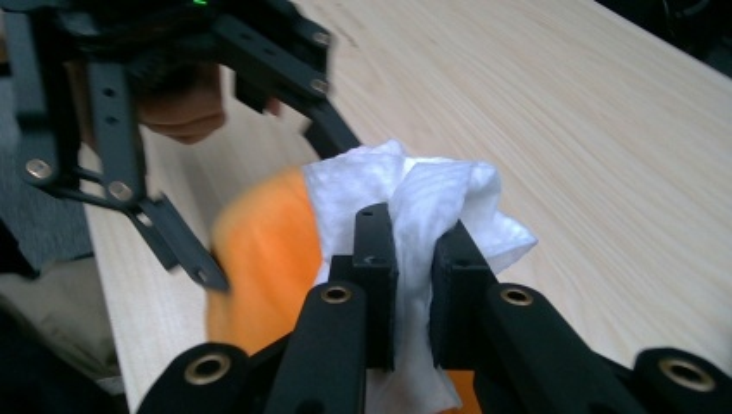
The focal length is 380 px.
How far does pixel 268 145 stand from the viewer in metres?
0.295

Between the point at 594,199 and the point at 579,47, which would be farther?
the point at 579,47

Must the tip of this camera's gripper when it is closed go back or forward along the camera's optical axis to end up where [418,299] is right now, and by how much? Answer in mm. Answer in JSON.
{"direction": "back", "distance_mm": 28}

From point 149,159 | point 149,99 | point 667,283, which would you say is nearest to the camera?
point 149,99

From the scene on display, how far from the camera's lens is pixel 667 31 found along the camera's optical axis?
4.640ft

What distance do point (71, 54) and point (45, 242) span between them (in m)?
1.098

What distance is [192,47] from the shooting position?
142 mm

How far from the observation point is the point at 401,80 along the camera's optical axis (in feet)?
1.170

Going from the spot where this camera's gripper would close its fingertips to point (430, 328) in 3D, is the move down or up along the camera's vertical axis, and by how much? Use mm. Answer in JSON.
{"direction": "down", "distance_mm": 21}

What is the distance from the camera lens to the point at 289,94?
0.152m

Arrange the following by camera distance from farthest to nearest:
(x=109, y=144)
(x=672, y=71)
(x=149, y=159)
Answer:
1. (x=672, y=71)
2. (x=149, y=159)
3. (x=109, y=144)

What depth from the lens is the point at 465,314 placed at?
74mm

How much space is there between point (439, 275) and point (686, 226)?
0.986ft

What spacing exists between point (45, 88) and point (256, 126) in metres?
0.193

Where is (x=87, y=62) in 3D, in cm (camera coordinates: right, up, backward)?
(-9.6, 5.0, -12.8)

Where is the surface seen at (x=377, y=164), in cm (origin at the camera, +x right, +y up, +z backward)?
(0.3, 1.2, -10.6)

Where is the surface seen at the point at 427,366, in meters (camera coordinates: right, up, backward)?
(0.014, -0.036, -0.084)

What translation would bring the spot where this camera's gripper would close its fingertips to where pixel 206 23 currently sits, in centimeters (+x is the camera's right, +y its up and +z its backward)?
(-6.8, 7.5, -2.7)

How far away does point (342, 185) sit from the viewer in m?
0.103

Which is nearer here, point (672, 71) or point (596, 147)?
point (596, 147)

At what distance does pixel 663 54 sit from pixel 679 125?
0.421 feet

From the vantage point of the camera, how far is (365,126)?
1.034 feet

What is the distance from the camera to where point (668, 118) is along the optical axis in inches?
13.92

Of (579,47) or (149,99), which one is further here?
(579,47)

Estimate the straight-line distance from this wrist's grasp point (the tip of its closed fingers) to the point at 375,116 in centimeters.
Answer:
22.8

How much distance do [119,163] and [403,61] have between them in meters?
0.311

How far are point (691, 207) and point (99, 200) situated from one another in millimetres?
379
